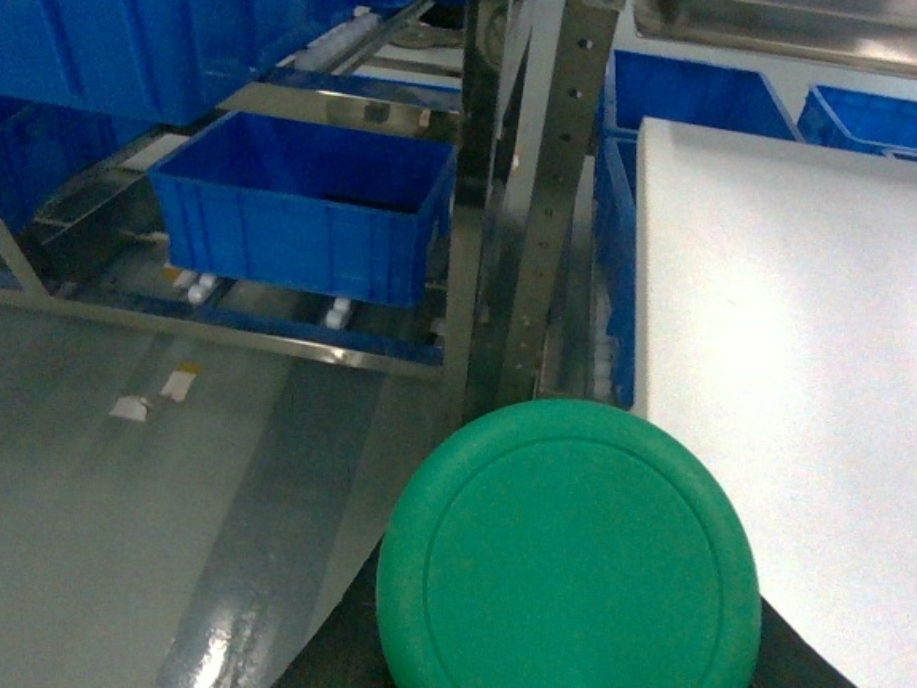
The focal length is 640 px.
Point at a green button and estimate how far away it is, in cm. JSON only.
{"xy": [565, 565], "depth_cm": 6.5}
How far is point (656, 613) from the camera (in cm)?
6.3
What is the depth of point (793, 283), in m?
0.445
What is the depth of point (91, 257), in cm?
105.8
